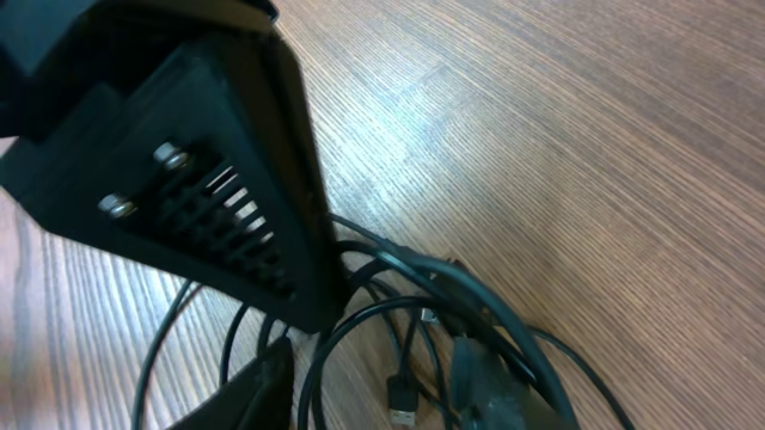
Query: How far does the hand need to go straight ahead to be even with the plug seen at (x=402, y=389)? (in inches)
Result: 2.4in
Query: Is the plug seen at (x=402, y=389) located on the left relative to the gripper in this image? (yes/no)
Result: No
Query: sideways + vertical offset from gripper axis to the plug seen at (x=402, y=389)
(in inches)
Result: Right by 0.4in, then down by 3.2in
